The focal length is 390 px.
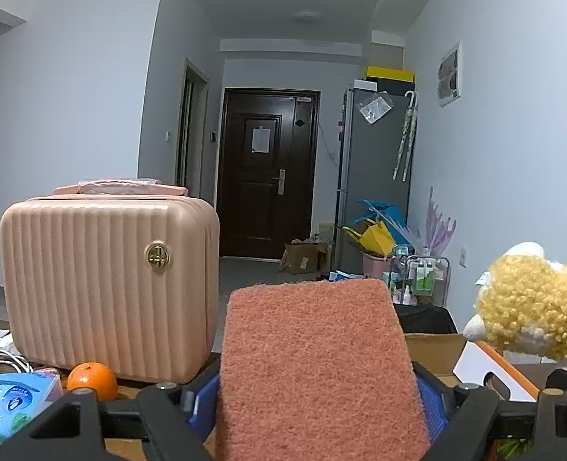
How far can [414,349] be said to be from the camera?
504 mm

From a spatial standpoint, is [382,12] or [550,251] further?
[382,12]

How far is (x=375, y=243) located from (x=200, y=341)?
2.20 metres

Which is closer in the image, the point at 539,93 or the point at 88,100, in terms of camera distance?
the point at 539,93

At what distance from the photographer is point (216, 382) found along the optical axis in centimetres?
12.0

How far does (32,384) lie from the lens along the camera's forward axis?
318 millimetres

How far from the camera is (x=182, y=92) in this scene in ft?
10.88

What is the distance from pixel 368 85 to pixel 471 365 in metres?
2.73

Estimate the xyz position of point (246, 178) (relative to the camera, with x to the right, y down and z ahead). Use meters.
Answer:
(-0.451, -0.637, 4.701)

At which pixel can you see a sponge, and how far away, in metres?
[319, 382], 0.119 metres

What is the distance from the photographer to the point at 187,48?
10.422 feet

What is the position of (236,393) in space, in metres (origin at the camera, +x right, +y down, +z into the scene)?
(-0.016, 0.053, 0.119)

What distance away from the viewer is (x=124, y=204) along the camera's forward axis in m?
0.42

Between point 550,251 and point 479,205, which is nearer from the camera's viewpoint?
point 550,251

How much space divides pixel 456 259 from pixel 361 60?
3.21 meters

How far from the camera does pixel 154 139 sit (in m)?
2.79

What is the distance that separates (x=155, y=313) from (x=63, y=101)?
279.5 cm

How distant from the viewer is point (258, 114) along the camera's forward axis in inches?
181.01
